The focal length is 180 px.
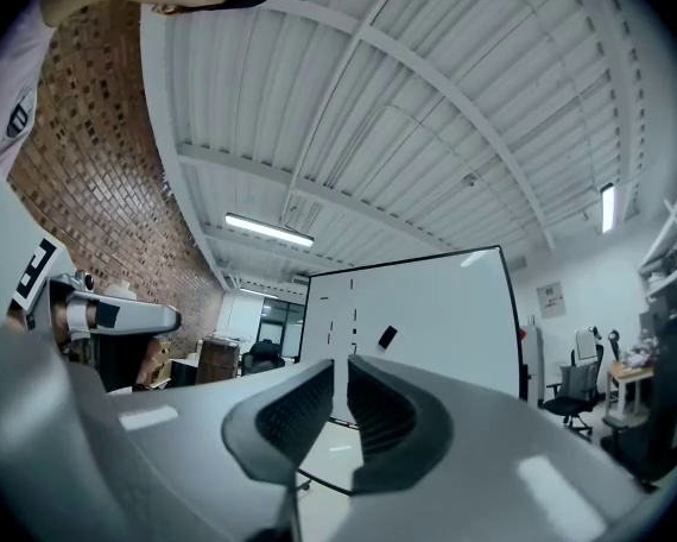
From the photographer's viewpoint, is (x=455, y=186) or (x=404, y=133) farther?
(x=455, y=186)

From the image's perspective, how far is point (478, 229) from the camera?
91.07 inches

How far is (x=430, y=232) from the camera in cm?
255.7

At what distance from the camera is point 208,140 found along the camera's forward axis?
1.387 meters

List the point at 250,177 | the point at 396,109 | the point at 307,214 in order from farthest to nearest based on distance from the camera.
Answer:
the point at 307,214, the point at 250,177, the point at 396,109

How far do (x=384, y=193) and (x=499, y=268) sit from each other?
161.0 cm

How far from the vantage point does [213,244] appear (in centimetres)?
330.9

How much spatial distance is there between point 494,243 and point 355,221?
98.65 inches

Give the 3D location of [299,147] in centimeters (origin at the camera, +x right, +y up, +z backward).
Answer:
(-38.3, 121.2, -153.4)

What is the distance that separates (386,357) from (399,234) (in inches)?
75.72

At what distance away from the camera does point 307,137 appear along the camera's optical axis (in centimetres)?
126.1

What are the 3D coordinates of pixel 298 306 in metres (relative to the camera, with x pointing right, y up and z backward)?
(-0.977, -0.864, -4.296)

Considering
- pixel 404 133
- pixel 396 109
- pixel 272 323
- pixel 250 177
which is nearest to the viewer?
pixel 396 109

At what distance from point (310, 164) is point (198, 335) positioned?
4220mm

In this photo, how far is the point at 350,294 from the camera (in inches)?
41.83

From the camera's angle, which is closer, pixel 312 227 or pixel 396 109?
pixel 396 109

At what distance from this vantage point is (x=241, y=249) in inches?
133.97

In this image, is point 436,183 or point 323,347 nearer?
point 323,347

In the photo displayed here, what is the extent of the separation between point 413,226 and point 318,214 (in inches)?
54.85

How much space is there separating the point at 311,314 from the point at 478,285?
96.7cm

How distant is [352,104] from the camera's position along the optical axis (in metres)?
1.112

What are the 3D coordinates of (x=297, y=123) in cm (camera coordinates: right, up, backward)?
(-36.7, 131.3, -129.4)

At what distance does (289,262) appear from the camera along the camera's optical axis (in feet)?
12.315
